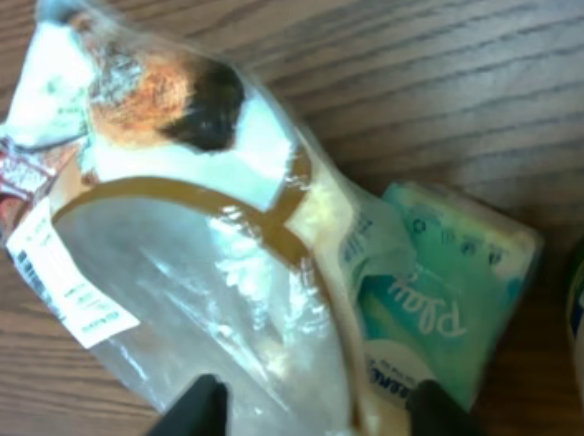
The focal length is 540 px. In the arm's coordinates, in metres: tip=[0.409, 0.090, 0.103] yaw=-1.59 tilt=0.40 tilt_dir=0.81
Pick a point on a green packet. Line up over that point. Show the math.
Green packet: at (434, 311)
Spot straight below the gripper: (409, 281)
Error right in the picture ~ 0.008 m
Error up in the picture ~ -0.009 m
Picture right, in the arm's axes = (cos(yaw), sin(yaw)) = (cos(-1.59), sin(-1.59)) = (-0.019, -1.000)
Picture up, in the arm's axes = (-sin(yaw), cos(yaw)) = (1.000, -0.019)
Move = error right * picture right + error up * picture up = 0.008 * (-0.019, -1.000) + (-0.009) * (1.000, -0.019) = (-0.009, -0.008) m
Target = tip + move = (0.409, 0.090) + (-0.009, -0.008) = (0.400, 0.082) m
Length of the move = sqrt((-0.009)**2 + (-0.008)**2) = 0.012 m
Already lined up (within 0.02 m)? 0.012 < 0.02, so yes
